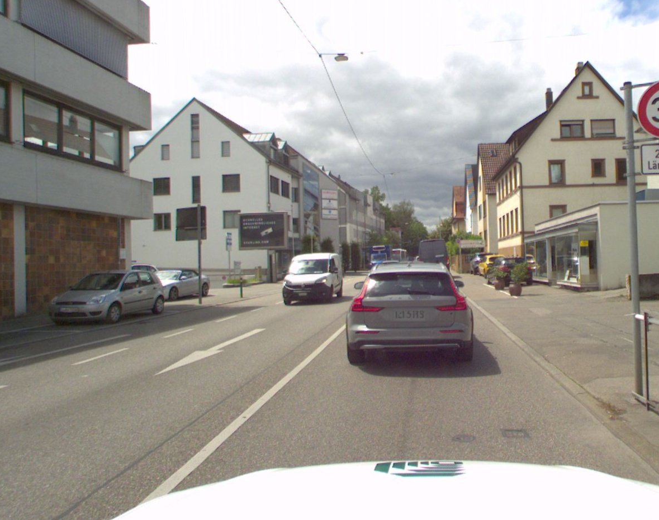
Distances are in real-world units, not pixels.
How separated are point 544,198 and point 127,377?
30.3 metres

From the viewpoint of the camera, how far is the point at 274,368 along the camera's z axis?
797 centimetres

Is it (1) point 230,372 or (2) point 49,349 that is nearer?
(1) point 230,372

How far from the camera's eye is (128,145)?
76.5 feet

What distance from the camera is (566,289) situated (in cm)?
2062

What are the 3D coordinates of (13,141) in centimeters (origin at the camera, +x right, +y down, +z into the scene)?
(-920, -350, 1785)

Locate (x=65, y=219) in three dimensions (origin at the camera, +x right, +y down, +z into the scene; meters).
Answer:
(-8.60, -1.33, 19.81)

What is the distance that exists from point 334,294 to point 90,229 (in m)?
8.98

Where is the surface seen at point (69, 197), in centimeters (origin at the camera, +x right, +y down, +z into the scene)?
(-819, -201, 1915)

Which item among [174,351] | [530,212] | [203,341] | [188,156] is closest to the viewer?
[174,351]

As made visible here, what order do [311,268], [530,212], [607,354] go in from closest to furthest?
[607,354] < [311,268] < [530,212]

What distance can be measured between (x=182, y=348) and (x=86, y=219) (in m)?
12.4

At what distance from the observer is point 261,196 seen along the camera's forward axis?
163 ft

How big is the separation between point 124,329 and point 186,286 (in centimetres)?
1135

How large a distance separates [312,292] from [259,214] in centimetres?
2406

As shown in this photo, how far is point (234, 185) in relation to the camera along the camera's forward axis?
50577 mm

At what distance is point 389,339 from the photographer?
282 inches

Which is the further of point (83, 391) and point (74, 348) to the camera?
point (74, 348)

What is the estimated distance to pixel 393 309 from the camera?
728 centimetres

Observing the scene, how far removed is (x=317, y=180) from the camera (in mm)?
59990

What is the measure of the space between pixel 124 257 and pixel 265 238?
801 inches

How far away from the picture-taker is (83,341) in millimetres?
12616

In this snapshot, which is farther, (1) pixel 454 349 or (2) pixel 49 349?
(2) pixel 49 349
